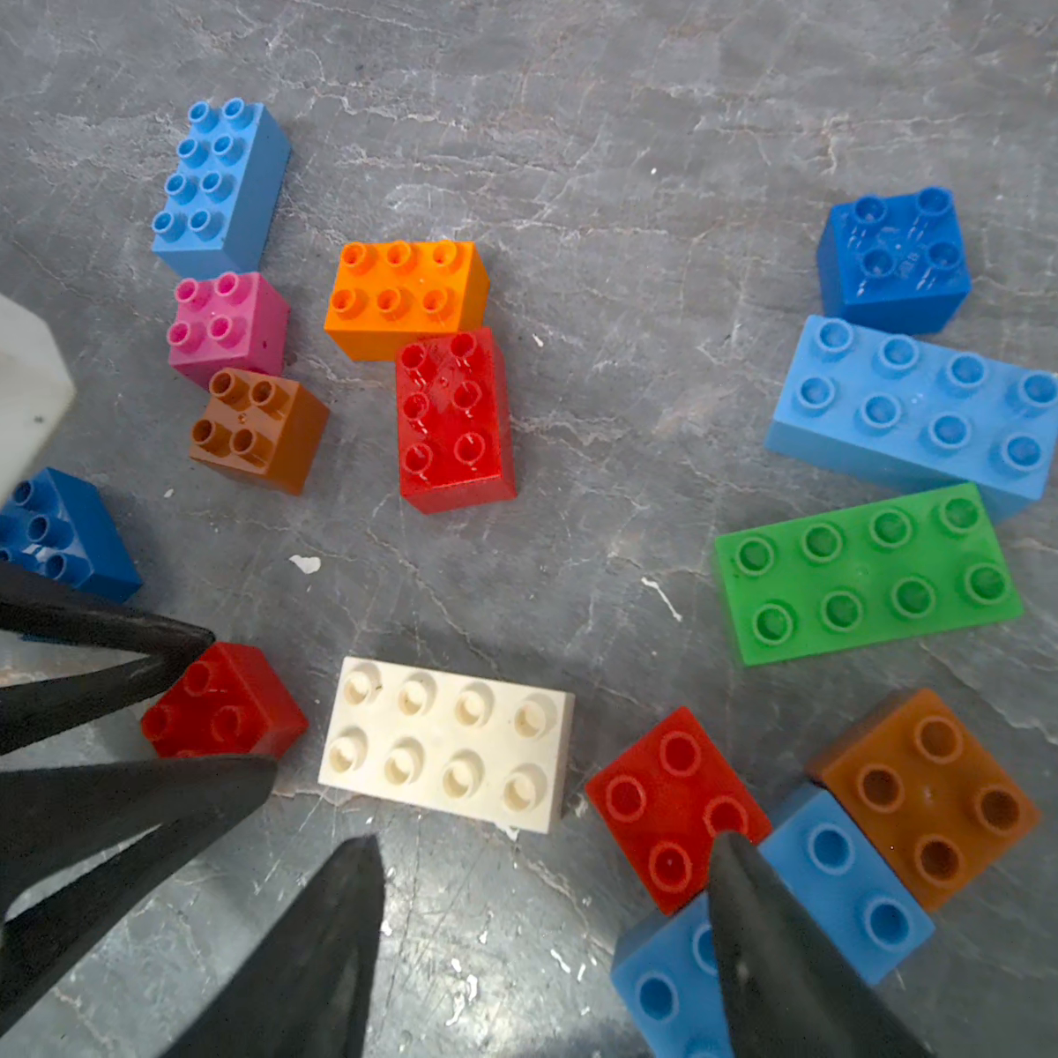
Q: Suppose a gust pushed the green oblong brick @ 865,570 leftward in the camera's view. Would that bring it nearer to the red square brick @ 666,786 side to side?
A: yes
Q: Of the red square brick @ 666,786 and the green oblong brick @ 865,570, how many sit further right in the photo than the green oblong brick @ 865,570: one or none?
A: none
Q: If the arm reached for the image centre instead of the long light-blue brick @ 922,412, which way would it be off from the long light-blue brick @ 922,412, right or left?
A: left
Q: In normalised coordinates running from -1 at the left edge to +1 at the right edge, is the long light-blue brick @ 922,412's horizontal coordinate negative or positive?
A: positive
